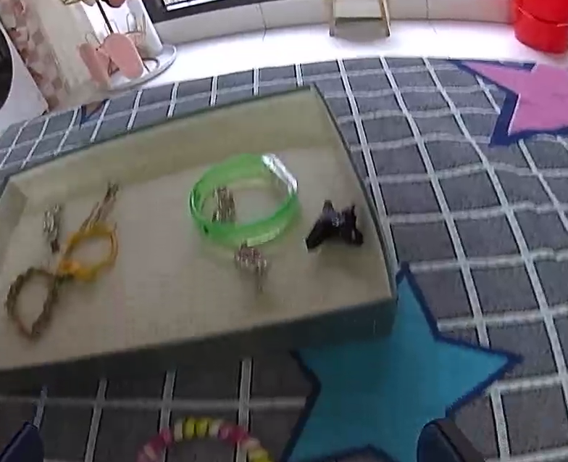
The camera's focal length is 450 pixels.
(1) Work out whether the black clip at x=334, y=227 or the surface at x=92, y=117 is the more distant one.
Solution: the surface at x=92, y=117
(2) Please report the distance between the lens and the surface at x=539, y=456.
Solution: approximately 17.1 cm
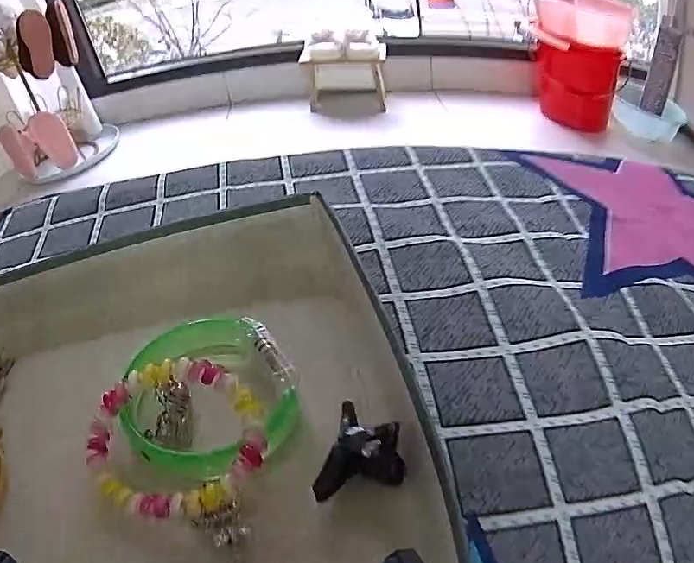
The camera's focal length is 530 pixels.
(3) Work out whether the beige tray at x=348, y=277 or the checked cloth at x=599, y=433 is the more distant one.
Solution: the beige tray
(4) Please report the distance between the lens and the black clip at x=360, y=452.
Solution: approximately 17.8 cm
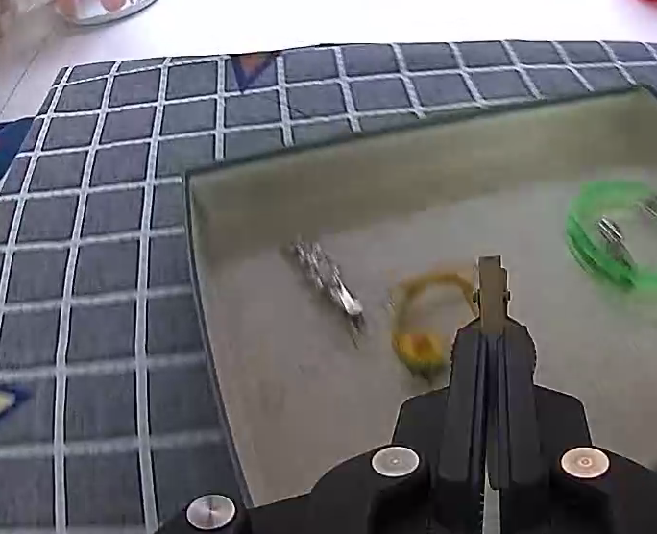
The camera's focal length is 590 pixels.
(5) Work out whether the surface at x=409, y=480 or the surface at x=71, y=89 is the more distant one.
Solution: the surface at x=71, y=89
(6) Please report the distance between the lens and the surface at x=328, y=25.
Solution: approximately 156.5 cm
